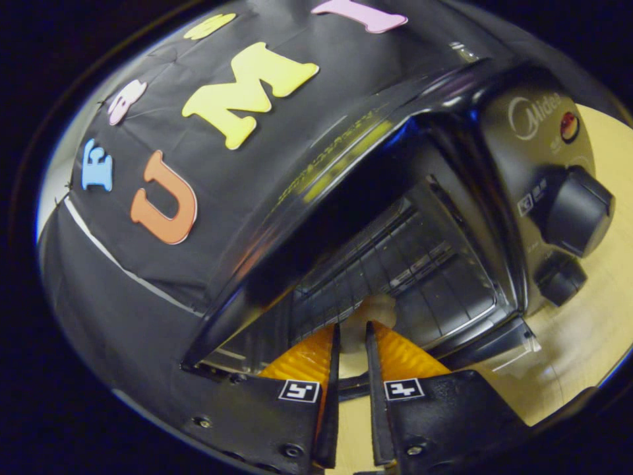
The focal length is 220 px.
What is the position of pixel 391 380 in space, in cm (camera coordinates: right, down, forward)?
(2.9, 7.0, 6.7)

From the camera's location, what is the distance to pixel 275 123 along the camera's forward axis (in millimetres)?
478

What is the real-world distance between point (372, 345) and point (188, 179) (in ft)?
2.224

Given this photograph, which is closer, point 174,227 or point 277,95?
point 277,95

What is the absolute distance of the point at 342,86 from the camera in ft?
1.336

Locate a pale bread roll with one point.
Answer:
[369,315]

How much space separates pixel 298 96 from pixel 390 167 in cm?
54.7

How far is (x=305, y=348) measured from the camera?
10.4cm

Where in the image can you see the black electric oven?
(388, 218)

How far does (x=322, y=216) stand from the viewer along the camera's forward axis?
0.242ft

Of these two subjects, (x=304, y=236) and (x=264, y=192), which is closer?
(x=304, y=236)

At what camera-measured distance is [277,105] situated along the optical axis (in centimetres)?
45.1

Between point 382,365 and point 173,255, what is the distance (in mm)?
803

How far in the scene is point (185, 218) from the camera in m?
0.593

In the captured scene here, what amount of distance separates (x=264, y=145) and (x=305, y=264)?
1.754ft

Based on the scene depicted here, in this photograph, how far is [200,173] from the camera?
1.775 ft

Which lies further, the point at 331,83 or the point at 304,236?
the point at 331,83

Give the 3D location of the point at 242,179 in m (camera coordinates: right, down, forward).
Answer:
(-0.214, -0.184, 0.555)

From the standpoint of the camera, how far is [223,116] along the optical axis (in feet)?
1.532
